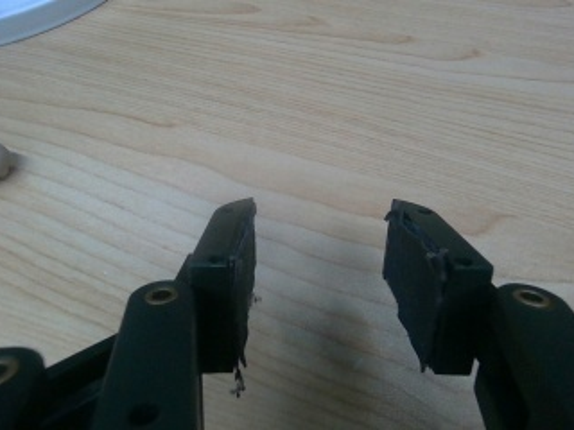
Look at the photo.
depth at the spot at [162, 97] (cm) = 17
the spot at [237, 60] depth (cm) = 19
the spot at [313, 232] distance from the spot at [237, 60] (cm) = 10
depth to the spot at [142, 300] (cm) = 7
